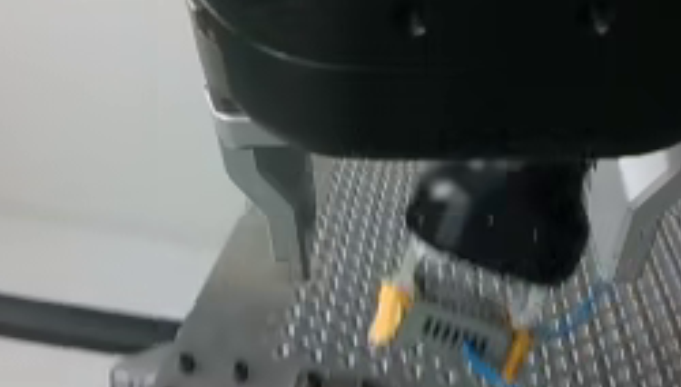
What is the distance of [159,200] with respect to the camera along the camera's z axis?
177.4 cm

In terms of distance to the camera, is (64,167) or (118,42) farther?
(64,167)

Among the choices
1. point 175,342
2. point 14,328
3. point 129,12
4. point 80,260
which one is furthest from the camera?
point 80,260

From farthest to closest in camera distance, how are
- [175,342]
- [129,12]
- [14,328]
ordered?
[129,12], [14,328], [175,342]

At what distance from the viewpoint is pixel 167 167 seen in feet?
5.691

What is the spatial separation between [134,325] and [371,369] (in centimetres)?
16.3

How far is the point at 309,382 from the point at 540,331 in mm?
170

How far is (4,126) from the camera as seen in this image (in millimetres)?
1724

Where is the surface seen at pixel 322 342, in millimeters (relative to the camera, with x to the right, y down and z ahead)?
(-11, 90, 503)

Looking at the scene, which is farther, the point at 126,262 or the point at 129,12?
the point at 126,262

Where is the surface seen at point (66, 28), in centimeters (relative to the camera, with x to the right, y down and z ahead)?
(-51.2, -30.9, 161.0)

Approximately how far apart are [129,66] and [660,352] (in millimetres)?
1311

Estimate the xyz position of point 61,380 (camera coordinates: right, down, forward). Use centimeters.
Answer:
(-47.4, 31.9, 144.0)

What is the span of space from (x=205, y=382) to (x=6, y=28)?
1352mm

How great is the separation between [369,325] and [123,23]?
1.217 meters

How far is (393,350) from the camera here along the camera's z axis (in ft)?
1.647

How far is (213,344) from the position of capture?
491mm

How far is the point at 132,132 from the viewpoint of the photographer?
5.585 feet

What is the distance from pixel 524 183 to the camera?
296mm

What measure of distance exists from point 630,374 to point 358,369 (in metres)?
0.172

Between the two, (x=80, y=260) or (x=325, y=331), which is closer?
(x=325, y=331)

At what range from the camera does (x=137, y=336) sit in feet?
1.771

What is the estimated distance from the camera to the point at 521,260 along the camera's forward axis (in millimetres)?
309
